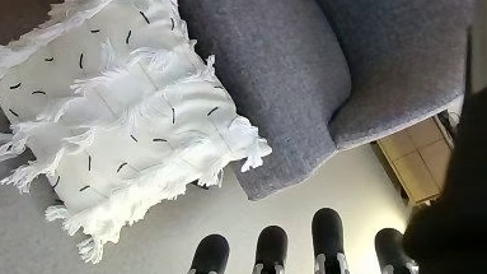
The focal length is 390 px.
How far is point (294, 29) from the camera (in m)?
0.911
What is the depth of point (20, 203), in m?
0.667
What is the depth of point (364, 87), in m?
1.057
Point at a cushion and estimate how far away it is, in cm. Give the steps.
Pixel: (108, 122)
Endpoints: (48, 20), (159, 203)
Size in pixels = sqrt((159 - 48)**2 + (203 - 20)**2) = 214 px
Real size ~ 34.6 cm
Distance = focal length * real size / size in pixels = 390 * 34.6 / 214 = 63.1 cm
